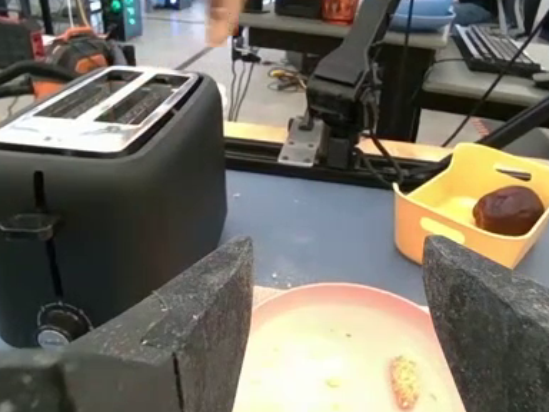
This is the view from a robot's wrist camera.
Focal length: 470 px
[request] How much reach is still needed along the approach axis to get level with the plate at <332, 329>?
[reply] about 23.4 cm
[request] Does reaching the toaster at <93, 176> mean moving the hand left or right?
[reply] left
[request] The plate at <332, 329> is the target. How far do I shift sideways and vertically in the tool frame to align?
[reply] 1.7 cm right, 19.8 cm down
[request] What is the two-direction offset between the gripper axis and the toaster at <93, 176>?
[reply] 13.6 cm left, 3.6 cm down
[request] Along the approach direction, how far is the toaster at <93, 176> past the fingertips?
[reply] about 16.8 cm
